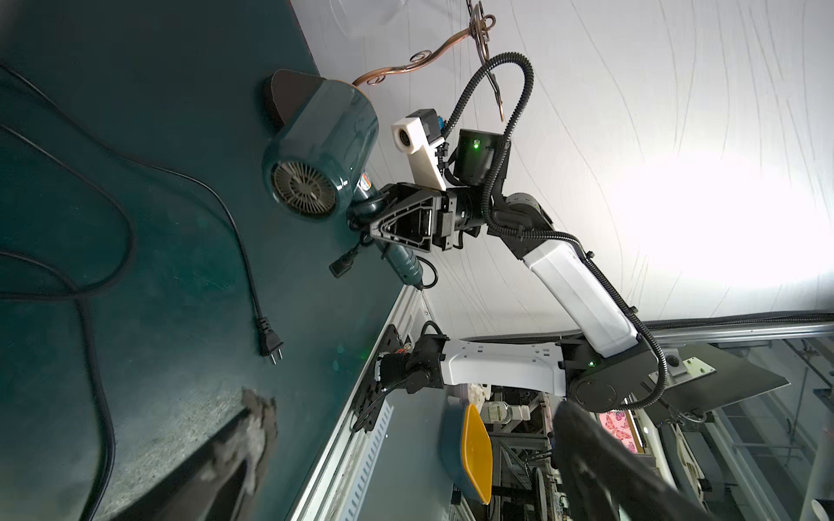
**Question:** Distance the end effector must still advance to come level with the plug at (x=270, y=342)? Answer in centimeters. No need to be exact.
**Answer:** About 22 centimeters along the axis.

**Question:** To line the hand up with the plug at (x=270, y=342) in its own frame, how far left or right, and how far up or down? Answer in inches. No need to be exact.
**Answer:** The gripper should go 7 inches to the left and 7 inches down.

